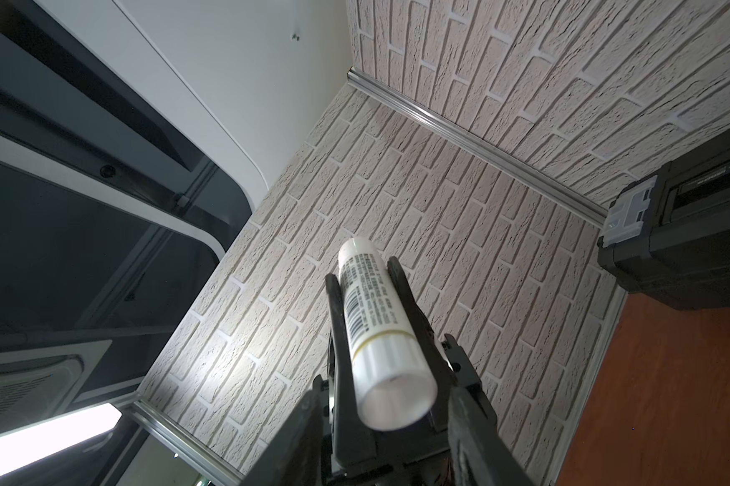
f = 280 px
The along-axis distance from the fingertips to the printed label works out to 1.2 inches.
In the wrist view, the vertical jog that puts the tool tip in line with the printed label is 0.8 inches up.
In gripper coordinates, the offset from the fingertips to the glossy pale cap is 0.1 inches right, 0.5 inches up and 0.2 inches back.
The lateral shift required before the jaws line up with the printed label is 0.3 inches left.
